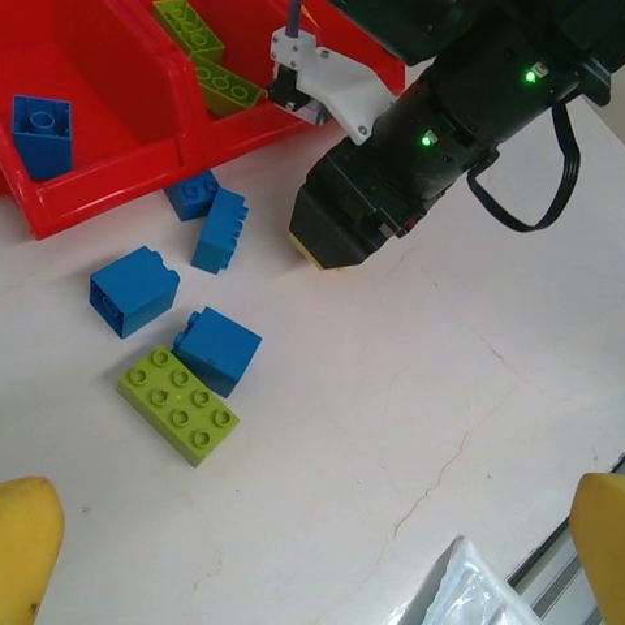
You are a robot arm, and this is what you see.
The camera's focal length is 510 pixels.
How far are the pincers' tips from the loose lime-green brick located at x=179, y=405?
Approximately 0.198 m.

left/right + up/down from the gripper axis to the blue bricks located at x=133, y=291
Left: 0.100 m, then down: 0.041 m.

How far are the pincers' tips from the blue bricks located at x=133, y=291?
Approximately 0.221 m.

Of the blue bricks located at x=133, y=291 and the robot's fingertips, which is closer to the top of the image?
The blue bricks located at x=133, y=291.

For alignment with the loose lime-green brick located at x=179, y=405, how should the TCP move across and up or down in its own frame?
Left: 0.072 m, then down: 0.094 m.

